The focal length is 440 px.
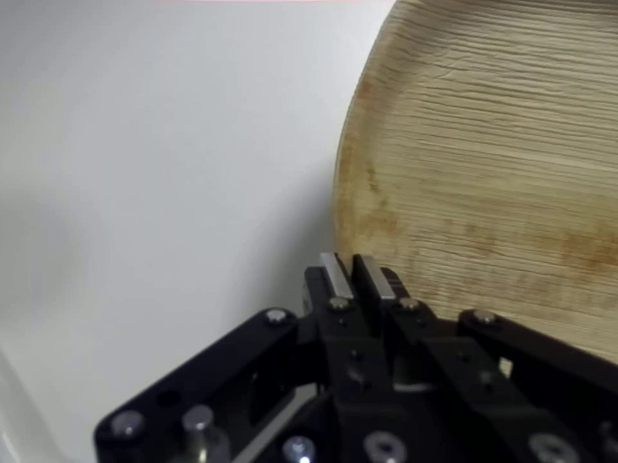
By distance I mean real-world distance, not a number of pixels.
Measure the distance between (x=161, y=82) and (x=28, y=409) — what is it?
0.679 feet

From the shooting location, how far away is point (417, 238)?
0.199 metres

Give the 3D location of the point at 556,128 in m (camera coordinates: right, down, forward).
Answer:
(0.101, -0.043, 0.195)

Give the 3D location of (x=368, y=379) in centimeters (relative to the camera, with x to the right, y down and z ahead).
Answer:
(1.2, 3.0, 9.0)

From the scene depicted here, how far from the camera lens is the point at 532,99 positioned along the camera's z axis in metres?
0.191

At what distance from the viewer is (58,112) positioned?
0.844ft

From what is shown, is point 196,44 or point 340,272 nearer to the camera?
point 340,272

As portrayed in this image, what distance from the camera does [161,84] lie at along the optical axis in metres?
0.264

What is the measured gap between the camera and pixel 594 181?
0.200 meters

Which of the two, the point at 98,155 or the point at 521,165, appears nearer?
the point at 521,165

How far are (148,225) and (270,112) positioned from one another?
0.100 m

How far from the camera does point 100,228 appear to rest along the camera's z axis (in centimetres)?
25.0

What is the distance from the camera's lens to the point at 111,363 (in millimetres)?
240

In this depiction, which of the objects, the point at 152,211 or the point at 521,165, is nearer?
the point at 521,165

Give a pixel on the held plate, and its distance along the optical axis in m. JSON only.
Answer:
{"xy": [525, 167], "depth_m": 0.197}

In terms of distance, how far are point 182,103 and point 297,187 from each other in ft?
0.288

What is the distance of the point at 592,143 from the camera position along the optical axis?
0.646ft

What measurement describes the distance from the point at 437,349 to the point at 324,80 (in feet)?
0.682
